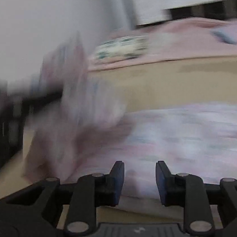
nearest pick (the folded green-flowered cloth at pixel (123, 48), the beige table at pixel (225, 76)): beige table
